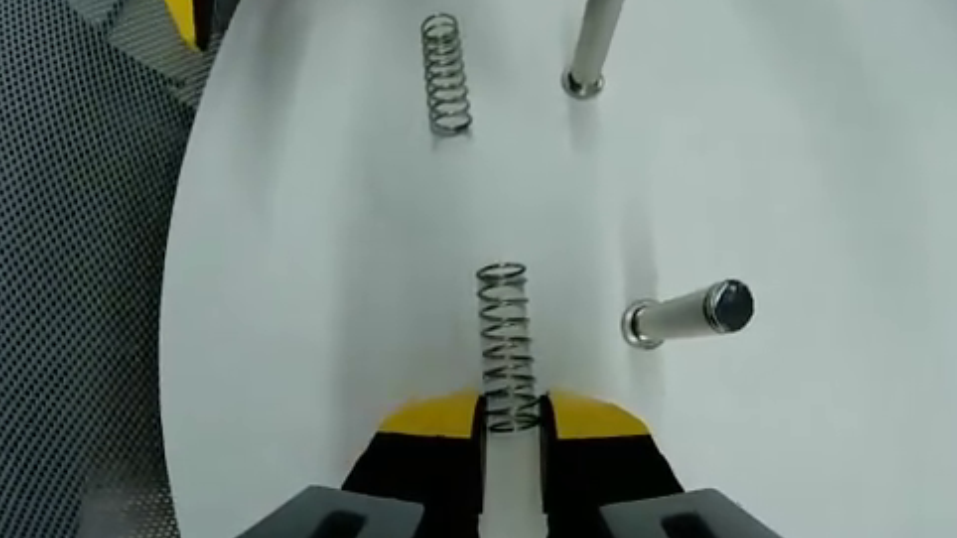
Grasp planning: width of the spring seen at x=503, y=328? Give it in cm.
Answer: 1.6 cm
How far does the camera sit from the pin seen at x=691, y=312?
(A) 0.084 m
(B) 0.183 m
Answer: (A)
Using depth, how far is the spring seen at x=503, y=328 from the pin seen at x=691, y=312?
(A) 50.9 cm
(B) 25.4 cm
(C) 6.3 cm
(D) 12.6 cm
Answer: (C)
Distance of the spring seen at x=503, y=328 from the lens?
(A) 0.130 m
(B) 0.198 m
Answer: (A)
